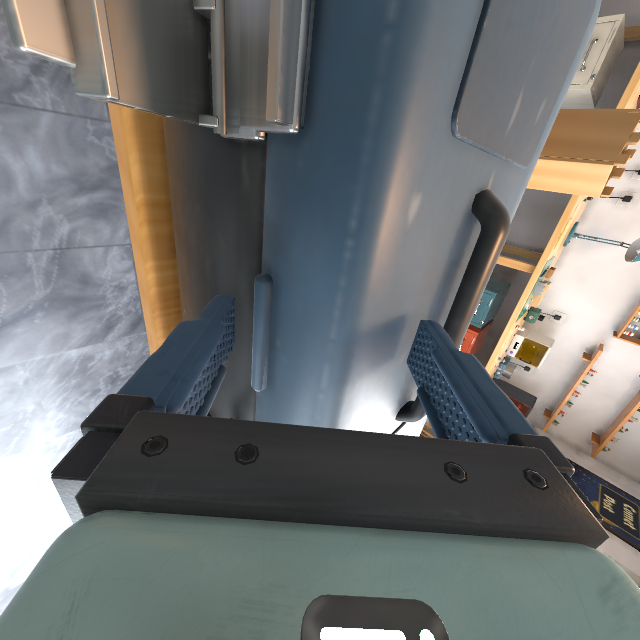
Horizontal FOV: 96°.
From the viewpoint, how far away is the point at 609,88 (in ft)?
5.873

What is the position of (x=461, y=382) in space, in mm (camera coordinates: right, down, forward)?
(52, 23, 106)

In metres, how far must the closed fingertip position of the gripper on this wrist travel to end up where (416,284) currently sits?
0.052

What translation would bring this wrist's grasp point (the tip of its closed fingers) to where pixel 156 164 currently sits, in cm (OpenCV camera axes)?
(-11.5, -11.2, 4.3)

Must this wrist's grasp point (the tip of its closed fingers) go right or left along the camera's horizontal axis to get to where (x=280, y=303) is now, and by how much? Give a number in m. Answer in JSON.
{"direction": "left", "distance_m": 0.022}

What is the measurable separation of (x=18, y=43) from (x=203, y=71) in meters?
0.065

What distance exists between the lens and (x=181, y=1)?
0.102 m

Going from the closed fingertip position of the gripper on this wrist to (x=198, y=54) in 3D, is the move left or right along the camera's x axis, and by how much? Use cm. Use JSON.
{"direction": "left", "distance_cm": 5.1}

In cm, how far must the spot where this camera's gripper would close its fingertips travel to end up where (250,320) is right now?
4.3

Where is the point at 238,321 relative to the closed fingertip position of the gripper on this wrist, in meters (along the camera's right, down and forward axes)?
(-0.052, -0.005, 0.018)

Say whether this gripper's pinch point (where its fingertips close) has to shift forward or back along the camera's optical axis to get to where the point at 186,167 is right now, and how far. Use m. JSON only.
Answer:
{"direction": "forward", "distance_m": 0.023}

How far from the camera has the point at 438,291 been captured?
172mm

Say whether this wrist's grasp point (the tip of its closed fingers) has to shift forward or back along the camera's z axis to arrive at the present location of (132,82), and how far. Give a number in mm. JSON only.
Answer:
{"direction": "back", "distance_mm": 59}

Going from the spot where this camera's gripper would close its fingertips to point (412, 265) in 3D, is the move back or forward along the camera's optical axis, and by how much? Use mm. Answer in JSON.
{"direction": "back", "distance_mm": 22}

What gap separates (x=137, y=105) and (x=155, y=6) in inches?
1.22

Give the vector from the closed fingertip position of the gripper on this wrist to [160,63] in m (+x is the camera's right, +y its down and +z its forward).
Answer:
(-0.059, -0.095, -0.053)

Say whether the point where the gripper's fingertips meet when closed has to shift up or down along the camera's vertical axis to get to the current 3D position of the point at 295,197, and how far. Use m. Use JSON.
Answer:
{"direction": "up", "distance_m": 0.054}

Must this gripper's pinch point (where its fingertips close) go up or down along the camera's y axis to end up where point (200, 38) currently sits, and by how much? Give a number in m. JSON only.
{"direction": "up", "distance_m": 0.116}

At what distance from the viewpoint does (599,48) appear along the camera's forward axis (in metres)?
1.399

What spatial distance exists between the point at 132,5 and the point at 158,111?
0.086 ft
